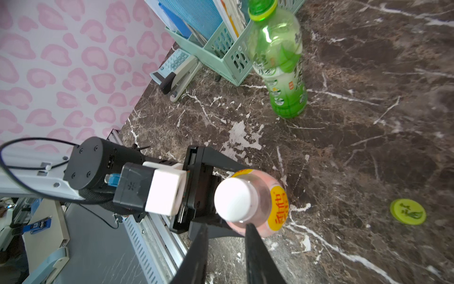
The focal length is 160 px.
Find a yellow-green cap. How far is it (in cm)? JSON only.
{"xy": [407, 210], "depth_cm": 21.1}
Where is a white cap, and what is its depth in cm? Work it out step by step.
Location: (235, 194)
Opposite edges: (214, 199), (258, 199)
Size in pixels = 258 - 214 = 44 px
Physical size ≈ 3.4 cm
Distance from the camera = focal length · physical size / size in pixels = 160 · 3.4 / 44 = 12.4 cm
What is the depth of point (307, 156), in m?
0.30
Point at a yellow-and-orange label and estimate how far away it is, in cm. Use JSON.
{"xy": [279, 209], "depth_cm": 15.1}
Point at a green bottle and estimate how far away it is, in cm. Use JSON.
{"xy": [275, 42], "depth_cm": 18.2}
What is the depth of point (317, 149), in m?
0.29
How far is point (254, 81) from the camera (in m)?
0.40
